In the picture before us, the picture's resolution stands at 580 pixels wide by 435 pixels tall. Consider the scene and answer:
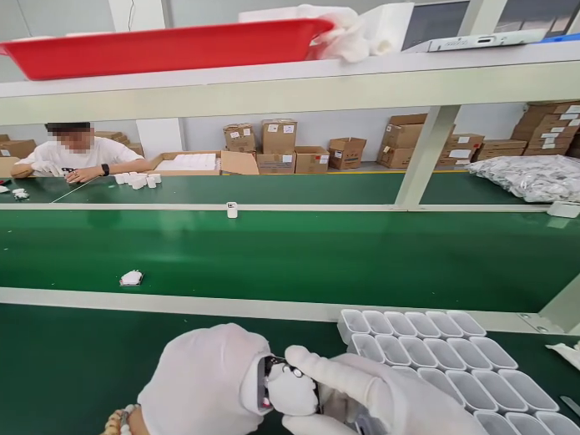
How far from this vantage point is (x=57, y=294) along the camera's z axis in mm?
436

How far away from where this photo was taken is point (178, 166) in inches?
55.36

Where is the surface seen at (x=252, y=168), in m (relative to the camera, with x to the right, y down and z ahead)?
(-0.195, -0.335, 1.365)

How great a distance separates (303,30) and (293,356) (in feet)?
1.18

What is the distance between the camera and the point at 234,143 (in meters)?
3.01

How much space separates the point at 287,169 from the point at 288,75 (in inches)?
127.33

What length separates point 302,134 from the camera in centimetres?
325.7

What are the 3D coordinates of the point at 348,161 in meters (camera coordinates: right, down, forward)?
(0.699, -0.972, 3.724)

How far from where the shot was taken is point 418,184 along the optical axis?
84.4cm

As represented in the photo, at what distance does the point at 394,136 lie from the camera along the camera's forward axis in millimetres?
3786

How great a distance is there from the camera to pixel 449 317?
1.517 ft

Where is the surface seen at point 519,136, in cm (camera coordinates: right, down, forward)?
(292.3, -147.3, 449.7)

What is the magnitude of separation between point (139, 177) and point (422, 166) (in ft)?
3.09

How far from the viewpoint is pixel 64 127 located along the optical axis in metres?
0.87

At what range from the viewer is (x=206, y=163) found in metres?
1.43
